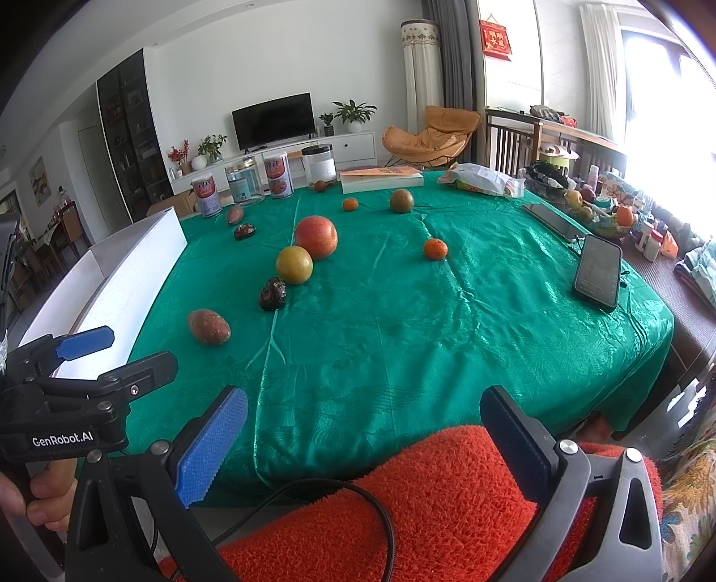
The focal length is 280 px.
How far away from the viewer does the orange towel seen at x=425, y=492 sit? Estimated at 12.9 cm.
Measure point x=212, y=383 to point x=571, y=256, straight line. ~56.4 cm
